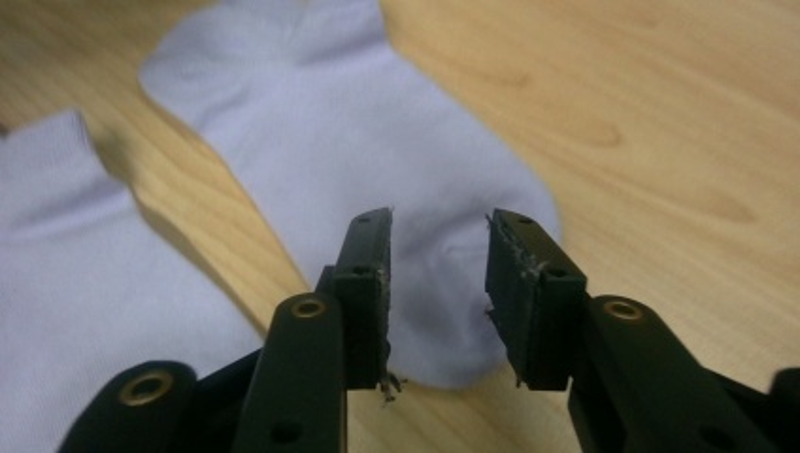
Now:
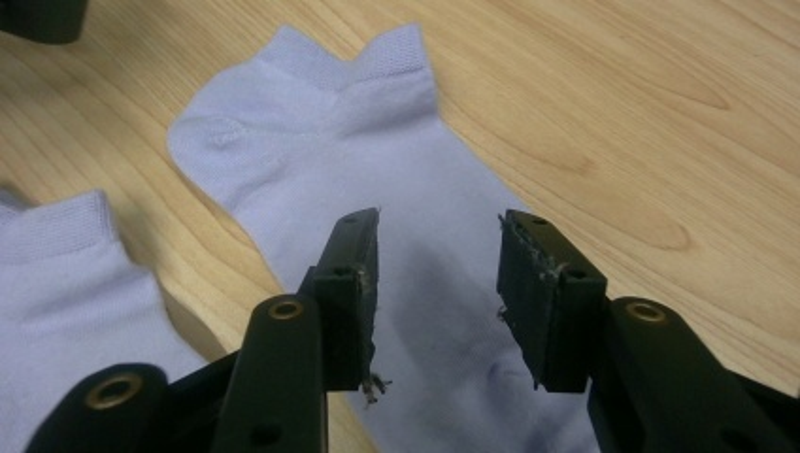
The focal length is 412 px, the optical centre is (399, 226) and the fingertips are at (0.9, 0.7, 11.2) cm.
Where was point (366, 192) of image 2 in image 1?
[330, 114]
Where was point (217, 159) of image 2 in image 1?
[185, 86]
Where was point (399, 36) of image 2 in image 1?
out of view
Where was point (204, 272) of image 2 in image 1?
[174, 185]
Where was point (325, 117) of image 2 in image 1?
[282, 47]
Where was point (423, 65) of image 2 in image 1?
out of view
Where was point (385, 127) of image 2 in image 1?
[339, 54]
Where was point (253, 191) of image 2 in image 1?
[220, 113]
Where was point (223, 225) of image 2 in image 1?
[190, 143]
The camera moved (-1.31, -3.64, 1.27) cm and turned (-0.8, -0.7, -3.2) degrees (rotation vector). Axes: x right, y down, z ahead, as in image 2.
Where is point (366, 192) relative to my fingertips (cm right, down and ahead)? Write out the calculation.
Match in image 1: (330, 114)
Lens distortion: small
Corrected for the turn = (330, 114) rotated by (0.8, 0.7, 3.2) degrees = (341, 104)
Disparity in y = 104 − 192 = -88 px
Pixels from centre = 104 − 226 = -122 px
Depth = (focal length × move down − pixels from centre × move ahead) ÷ disparity = (412 × (-3.64) − (-122) × 1.27) ÷ (-88) = (-1499.68 − (-154.94)) ÷ (-88) = -1344.74 ÷ (-88) = 15.3 cm
Right of the camera = (x − centre x) × depth ÷ focal length = (366 − 399) × 15.3 ÷ 412 = -1.2 cm
Down from the camera = (y − centre y) × depth ÷ focal length = (192 − 226) × 15.3 ÷ 412 = -1.3 cm
Offset = (right, down, depth) − fingertips = (-1.2, -1.3, 15.3) − (0.9, 0.7, 11.2) = (-2.1, -2.0, 4.1) cm
If I closed now, would that point be between the fingertips? no
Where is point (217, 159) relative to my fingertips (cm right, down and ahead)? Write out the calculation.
Match in image 1: (185, 86)
Lens distortion: small
Corrected for the turn = (185, 86) rotated by (0.8, 0.7, 3.2) degrees = (199, 69)
Disparity in y = 69 − 159 = -90 px
Pixels from centre = 69 − 226 = -157 px
Depth = (focal length × move down − pixels from centre × move ahead) ÷ disparity = (412 × (-3.64) − (-157) × 1.27) ÷ (-90) = (-1499.68 − (-199.39)) ÷ (-90) = -1300.29 ÷ (-90) = 14.4 cm
Right of the camera = (x − centre x) × depth ÷ focal length = (217 − 399) × 14.4 ÷ 412 = -6.4 cm
Down from the camera = (y − centre y) × depth ÷ focal length = (159 − 226) × 14.4 ÷ 412 = -2.3 cm
Offset = (right, down, depth) − fingertips = (-6.4, -2.3, 14.4) − (0.9, 0.7, 11.2) = (-7.3, -3.0, 3.2) cm
If I closed now, would that point be between the fingertips? no
